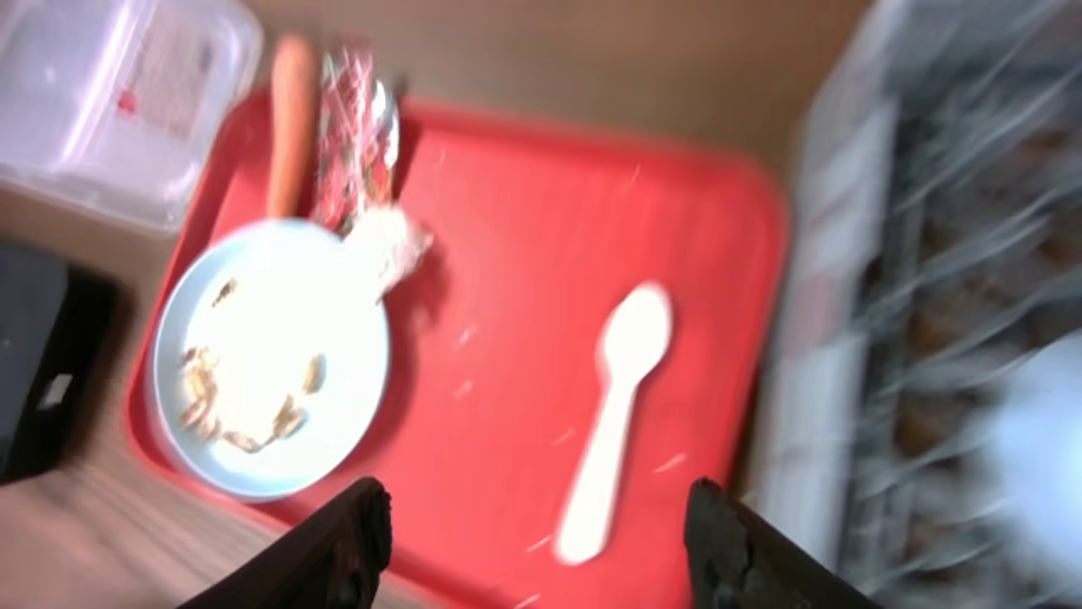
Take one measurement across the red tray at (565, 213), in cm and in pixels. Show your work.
Actual size ≈ 29.5 cm
Edges: (392, 573), (507, 123)
Apparent size = sqrt((507 - 392)^2 + (573 - 123)^2) = 464 px
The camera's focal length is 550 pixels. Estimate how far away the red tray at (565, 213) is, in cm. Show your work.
Depth = focal length * actual size / apparent size = 550 * 29.5 / 464 = 35.0 cm
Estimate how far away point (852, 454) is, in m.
0.282
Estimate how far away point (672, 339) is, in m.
0.324
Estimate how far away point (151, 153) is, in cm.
37.6
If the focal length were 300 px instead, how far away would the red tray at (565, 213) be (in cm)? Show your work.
Depth = focal length * actual size / apparent size = 300 * 29.5 / 464 = 19.1 cm
